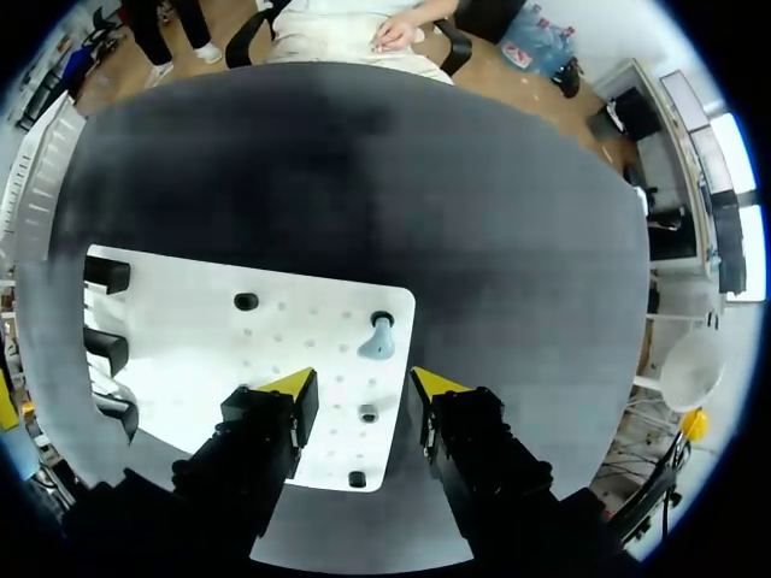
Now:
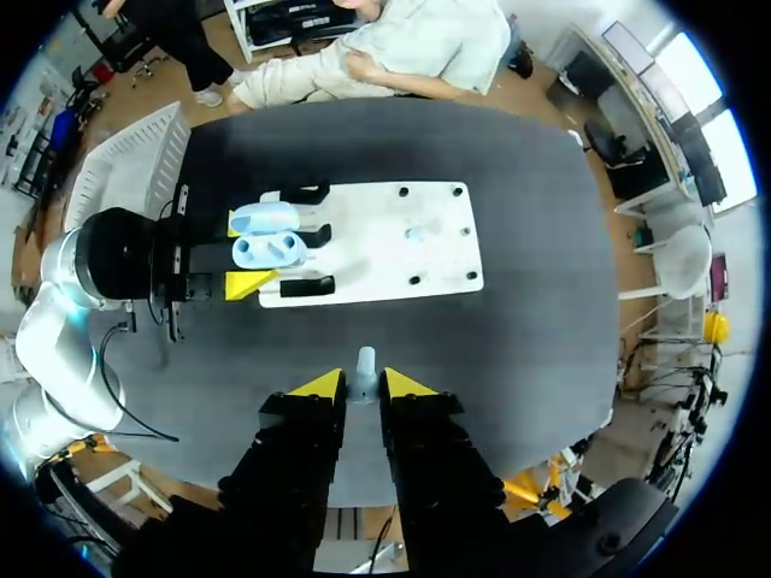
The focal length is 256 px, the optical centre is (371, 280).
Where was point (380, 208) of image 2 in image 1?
[201, 323]
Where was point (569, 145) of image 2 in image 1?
[632, 211]
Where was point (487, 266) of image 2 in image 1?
[400, 457]
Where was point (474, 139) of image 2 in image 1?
[475, 168]
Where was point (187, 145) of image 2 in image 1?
[78, 141]
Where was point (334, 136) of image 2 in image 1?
[185, 144]
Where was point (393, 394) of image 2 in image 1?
on the gripper
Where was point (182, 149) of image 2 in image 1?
[69, 151]
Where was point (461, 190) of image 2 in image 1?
[390, 313]
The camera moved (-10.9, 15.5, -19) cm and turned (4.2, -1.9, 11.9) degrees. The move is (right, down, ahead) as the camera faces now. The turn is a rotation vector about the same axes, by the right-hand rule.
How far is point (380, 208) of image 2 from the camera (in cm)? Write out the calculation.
In image 1: (201, 323)
Lens distortion: too large to triangulate
Depth: about 32.9 cm
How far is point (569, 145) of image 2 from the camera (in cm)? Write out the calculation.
In image 1: (632, 211)
Lens distortion: too large to triangulate
Depth: about 38.5 cm
